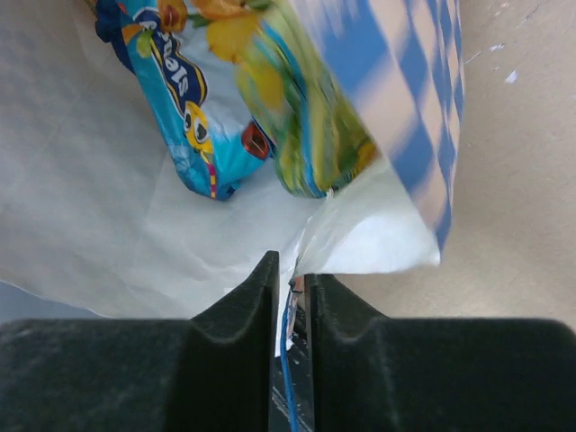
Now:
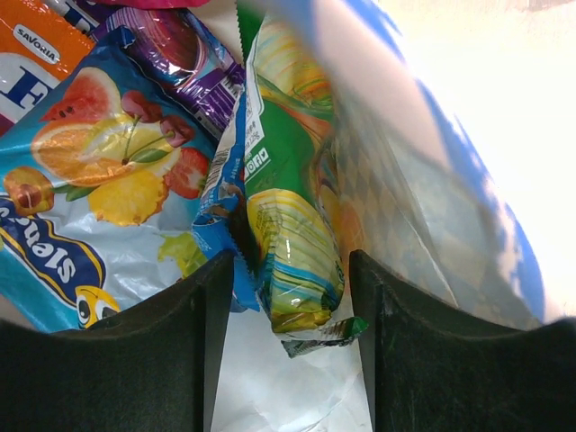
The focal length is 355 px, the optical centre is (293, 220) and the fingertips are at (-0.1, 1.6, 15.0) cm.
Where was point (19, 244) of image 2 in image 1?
[160, 55]
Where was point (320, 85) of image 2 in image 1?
out of view
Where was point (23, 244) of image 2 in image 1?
[162, 56]
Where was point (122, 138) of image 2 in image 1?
out of view
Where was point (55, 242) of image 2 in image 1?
[179, 60]
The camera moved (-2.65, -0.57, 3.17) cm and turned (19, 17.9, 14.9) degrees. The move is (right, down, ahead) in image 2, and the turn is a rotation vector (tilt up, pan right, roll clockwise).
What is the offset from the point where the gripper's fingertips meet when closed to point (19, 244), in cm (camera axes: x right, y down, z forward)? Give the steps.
In image 1: (160, 55)
Lens distortion: too large to triangulate
Depth ≈ 18.3 cm
Right of the camera ≈ -14.4 cm
Down from the camera ≈ 1.2 cm
Offset = (right, down, depth) − fingertips = (-14.4, 1.2, 18.3) − (-0.1, 1.6, 15.0) = (-14.3, -0.4, 3.3) cm
Is that point where the fingertips would close? no
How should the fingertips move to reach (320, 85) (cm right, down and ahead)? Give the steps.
In image 1: out of view, so can't triangulate
Depth ≈ 15.1 cm
Right of the camera = (x − centre x) × depth / focal length = (320 − 293) × 15.1 / 355 = 1.1 cm
Down from the camera = (y − centre y) × depth / focal length = (85 − 220) × 15.1 / 355 = -5.7 cm
Offset = (right, down, depth) − fingertips = (1.1, -5.7, 15.1) − (-0.1, 1.6, 15.0) = (1.2, -7.3, 0.1) cm
Is that point where the fingertips would close? no
